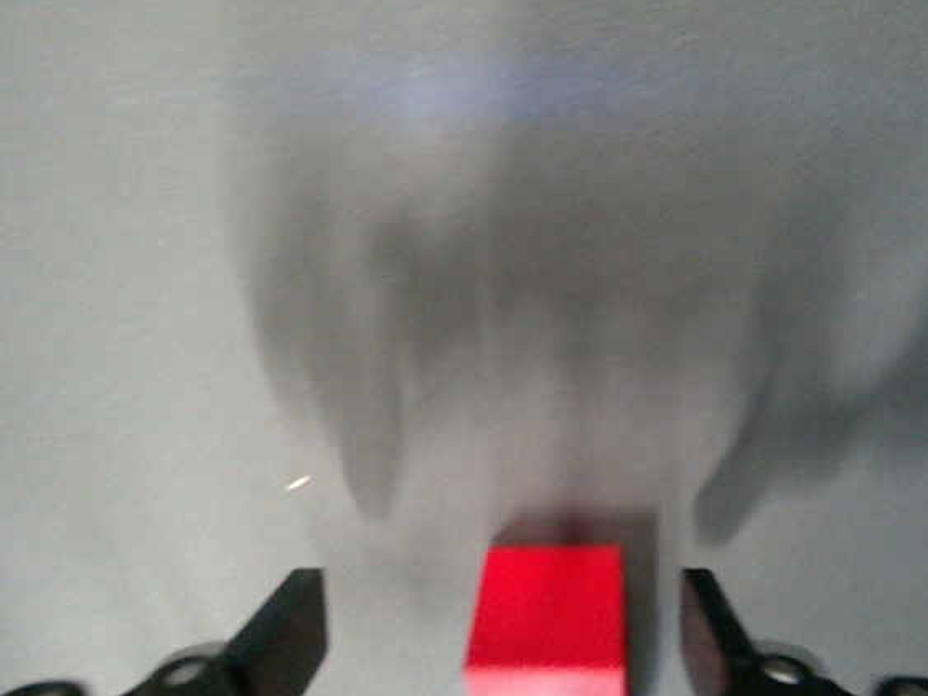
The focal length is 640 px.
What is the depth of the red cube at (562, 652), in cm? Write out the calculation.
True span ~ 3.4 cm
Edge pixels: (467, 652), (625, 652)
Span in the image = 625 - 467 = 158 px
Depth = focal length * true span / span in the image = 640 * 3.4 / 158 = 13.8 cm
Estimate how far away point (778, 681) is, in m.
0.10
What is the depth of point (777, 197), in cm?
11.5
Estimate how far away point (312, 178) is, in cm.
12.1
